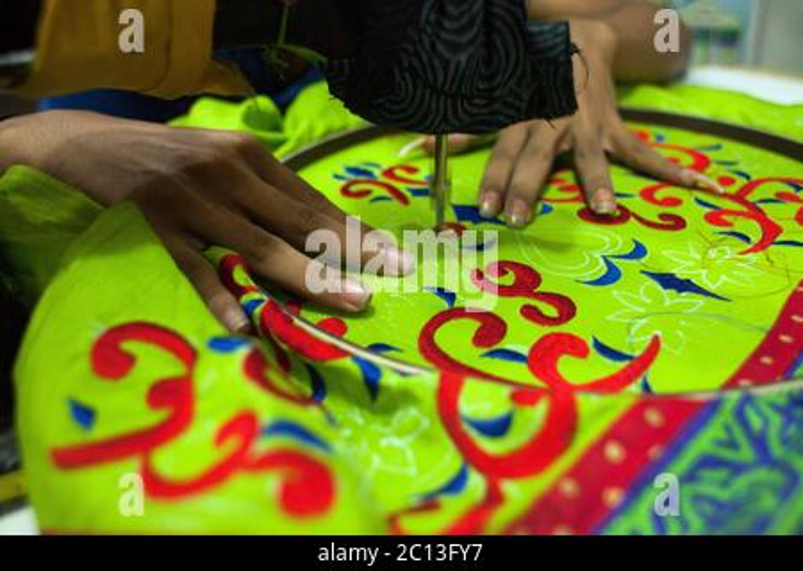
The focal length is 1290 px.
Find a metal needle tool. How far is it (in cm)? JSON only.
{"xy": [441, 181], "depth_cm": 59.7}
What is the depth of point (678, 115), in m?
0.75
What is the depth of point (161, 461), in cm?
45.1
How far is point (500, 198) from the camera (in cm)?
64.8
